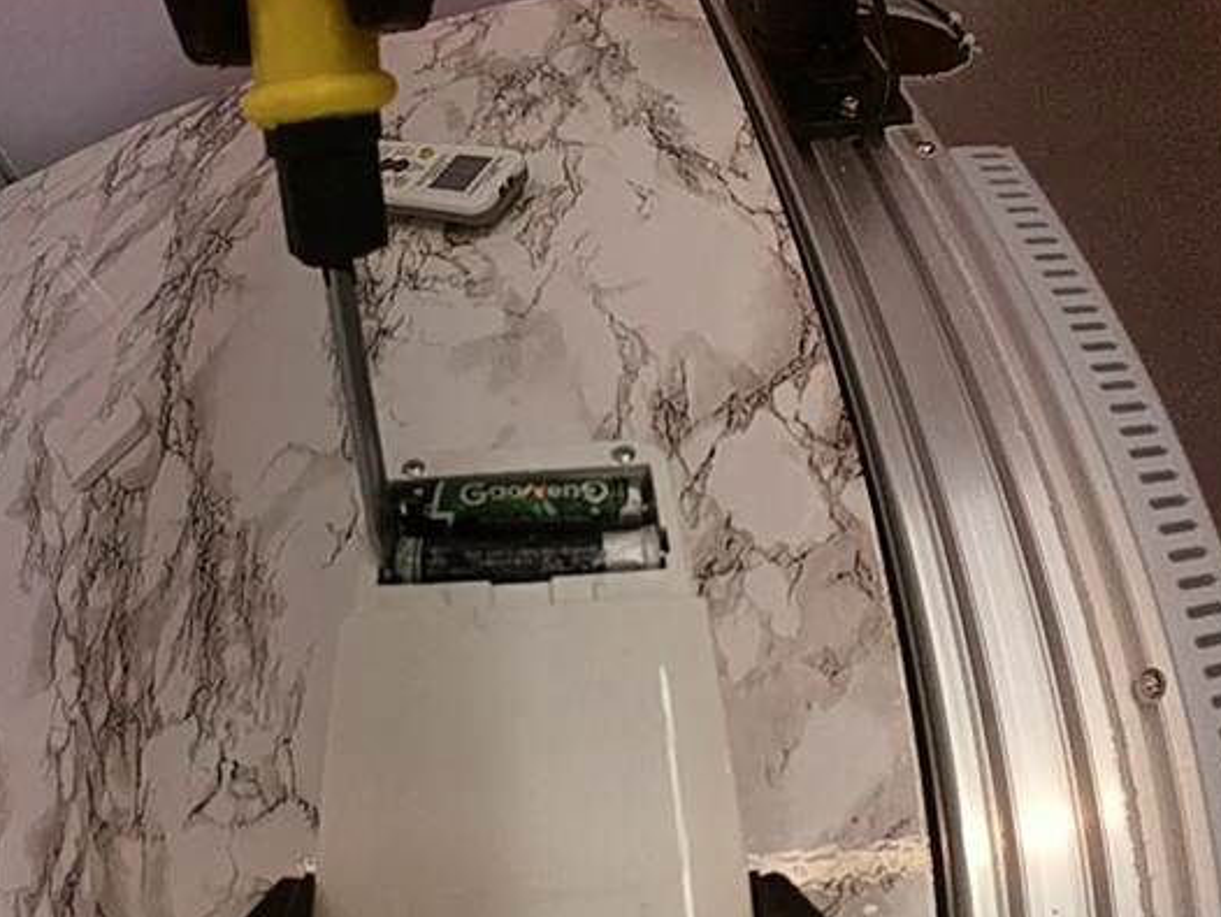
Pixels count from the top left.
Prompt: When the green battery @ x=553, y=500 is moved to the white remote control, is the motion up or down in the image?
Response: up

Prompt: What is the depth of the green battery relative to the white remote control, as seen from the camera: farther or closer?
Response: closer

